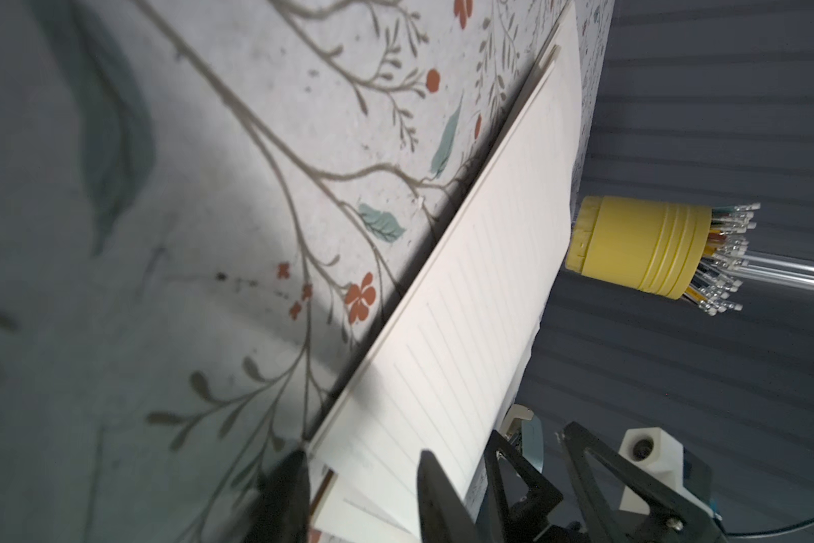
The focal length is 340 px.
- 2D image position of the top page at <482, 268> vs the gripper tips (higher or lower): Higher
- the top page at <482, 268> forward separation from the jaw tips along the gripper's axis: 7 centimeters
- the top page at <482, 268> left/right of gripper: Right
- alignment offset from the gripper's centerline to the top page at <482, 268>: Right by 5 centimeters / up by 2 centimeters
